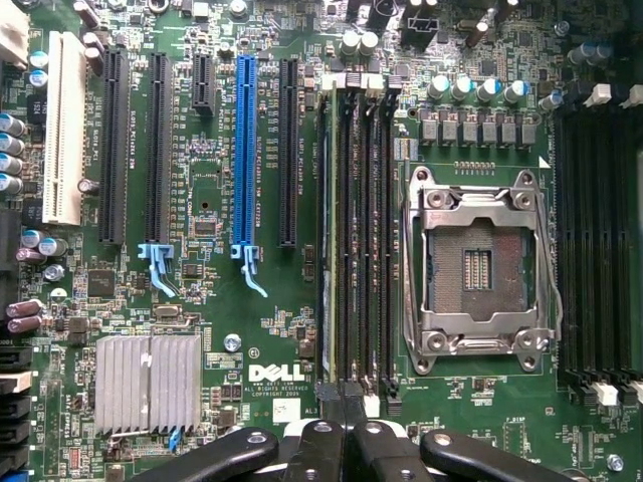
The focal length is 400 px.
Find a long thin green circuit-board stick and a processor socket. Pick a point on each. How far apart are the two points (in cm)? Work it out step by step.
Long thin green circuit-board stick: at (328, 241), depth ~ 19.3 cm
Processor socket: at (478, 261), depth ~ 20.2 cm
Difference in the image plane ~ 7.8 cm
Depth difference = 20.2 - 19.3 = 0.9 cm
Total distance = sqrt(difference in the image plane**2 + depth difference**2) = sqrt(7.8**2 + 0.9**2) = 7.9 cm
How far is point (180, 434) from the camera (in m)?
0.186
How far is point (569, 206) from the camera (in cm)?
20.9
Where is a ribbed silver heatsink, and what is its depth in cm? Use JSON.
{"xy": [148, 383], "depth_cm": 18.2}
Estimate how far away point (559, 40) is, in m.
0.214
